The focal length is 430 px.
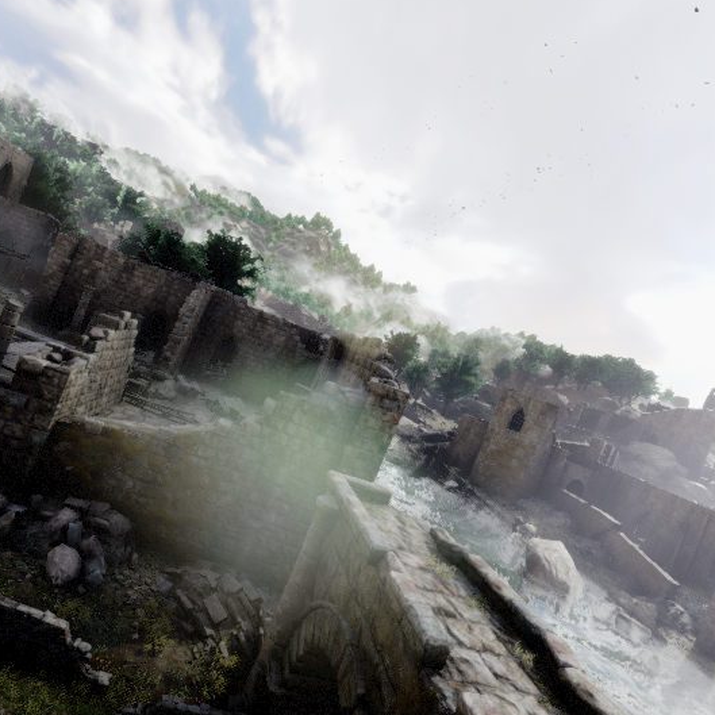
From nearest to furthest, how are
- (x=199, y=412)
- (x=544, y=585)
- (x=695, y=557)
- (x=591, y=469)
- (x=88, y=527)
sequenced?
(x=88, y=527), (x=199, y=412), (x=544, y=585), (x=695, y=557), (x=591, y=469)

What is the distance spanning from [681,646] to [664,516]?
18420mm

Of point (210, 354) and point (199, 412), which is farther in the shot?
point (210, 354)

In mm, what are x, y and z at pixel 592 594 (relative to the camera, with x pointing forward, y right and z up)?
(32751, 17602, -17803)

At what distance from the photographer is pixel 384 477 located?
43.8m

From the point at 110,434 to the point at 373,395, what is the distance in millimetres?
8096

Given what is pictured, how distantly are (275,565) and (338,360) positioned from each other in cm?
1152

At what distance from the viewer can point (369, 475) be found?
553 inches

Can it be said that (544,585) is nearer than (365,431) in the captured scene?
No

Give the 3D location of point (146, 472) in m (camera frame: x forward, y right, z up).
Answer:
(13.15, -6.49, -3.55)

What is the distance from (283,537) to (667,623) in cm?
3154

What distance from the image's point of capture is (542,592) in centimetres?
2987

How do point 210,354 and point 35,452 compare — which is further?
point 210,354

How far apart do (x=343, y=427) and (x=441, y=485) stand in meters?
36.8

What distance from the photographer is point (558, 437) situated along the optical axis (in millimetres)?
71591

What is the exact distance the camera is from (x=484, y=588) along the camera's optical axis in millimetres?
7577

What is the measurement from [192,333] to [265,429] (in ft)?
61.8

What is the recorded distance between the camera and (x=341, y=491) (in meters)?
9.29

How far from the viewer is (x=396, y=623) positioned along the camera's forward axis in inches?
226

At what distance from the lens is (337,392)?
14416 mm

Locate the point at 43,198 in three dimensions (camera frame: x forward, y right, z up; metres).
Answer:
(39.41, -28.99, 14.66)

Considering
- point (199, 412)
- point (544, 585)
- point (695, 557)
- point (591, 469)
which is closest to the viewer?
point (199, 412)

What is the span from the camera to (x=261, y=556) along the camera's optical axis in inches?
550
